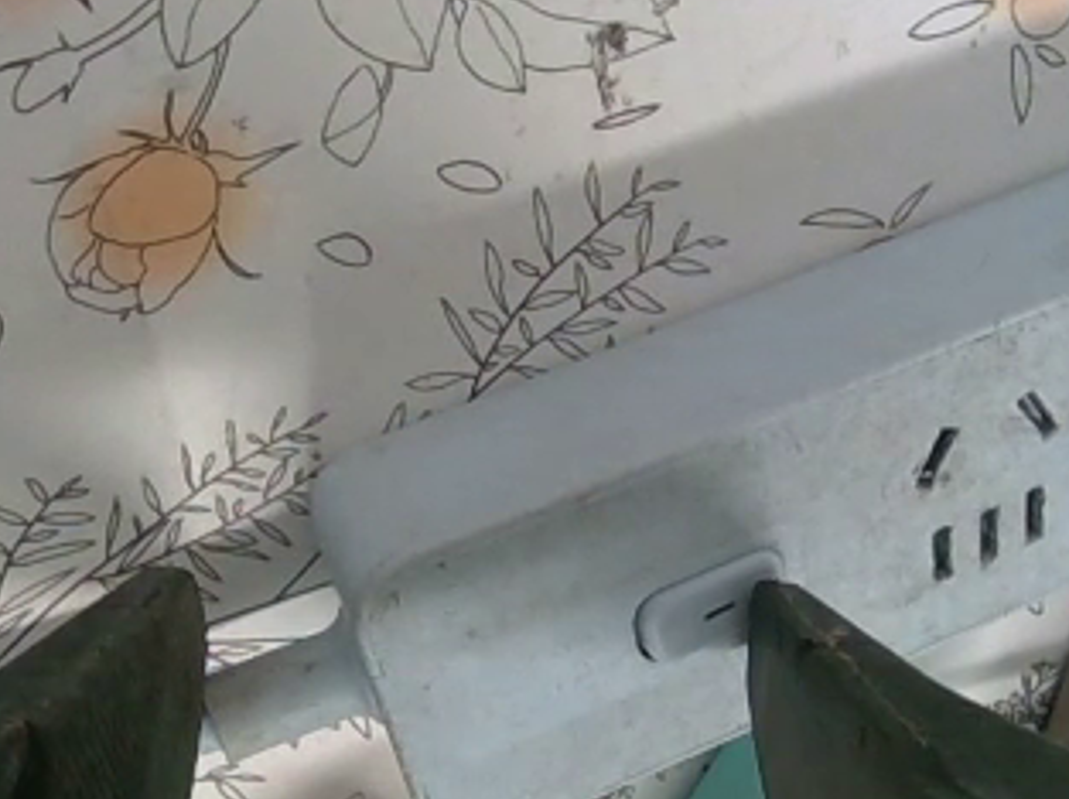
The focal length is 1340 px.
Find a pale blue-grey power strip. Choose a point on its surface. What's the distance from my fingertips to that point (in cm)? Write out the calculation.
Where the fingertips would meet: pixel (469, 602), depth: about 14.9 cm
Pale blue-grey power strip: pixel (985, 435), depth: about 15.0 cm
Forward = object depth - fingertip depth = 15.0 - 14.9 = 0.1 cm
Right of the fingertips: about 5.8 cm
Down from the fingertips: about -1.8 cm
Distance = sqrt(forward^2 + right^2 + down^2) = sqrt(0.1^2 + 5.8^2 + (-1.8)^2) = 6.1 cm
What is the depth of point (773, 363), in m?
0.147
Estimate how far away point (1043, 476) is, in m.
0.156
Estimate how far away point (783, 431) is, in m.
0.140
